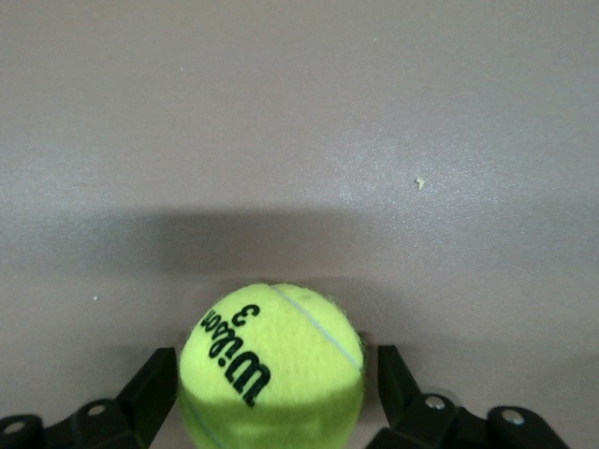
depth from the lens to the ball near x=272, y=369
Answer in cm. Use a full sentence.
The distance between the lens and the ball near x=272, y=369 is 11.4 cm.
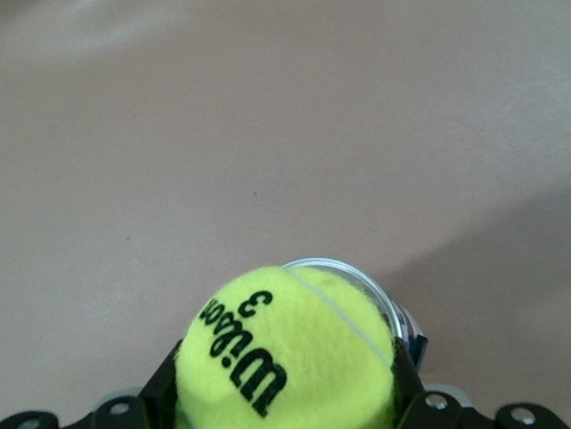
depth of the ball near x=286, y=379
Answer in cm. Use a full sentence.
The distance between the lens and the ball near x=286, y=379 is 13.6 cm.
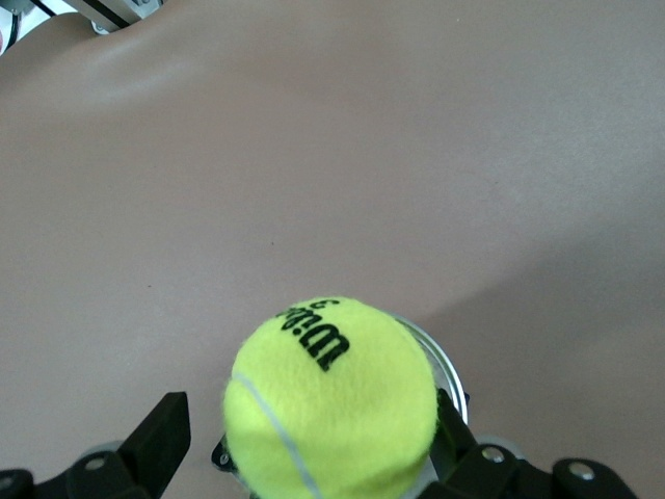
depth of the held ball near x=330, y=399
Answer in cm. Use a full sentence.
The distance between the lens and the held ball near x=330, y=399 is 11.7 cm.
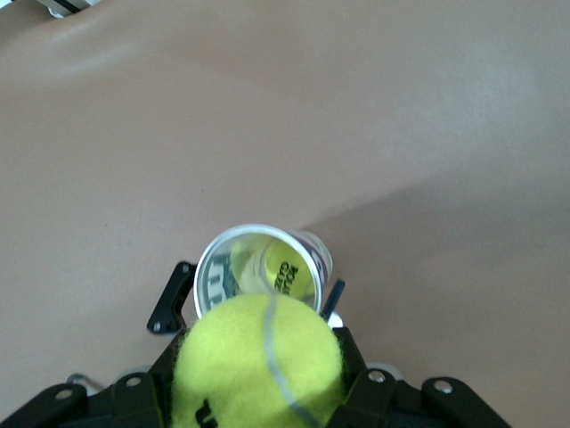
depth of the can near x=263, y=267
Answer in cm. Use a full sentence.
The distance between the lens and the can near x=263, y=267 is 24.9 cm.
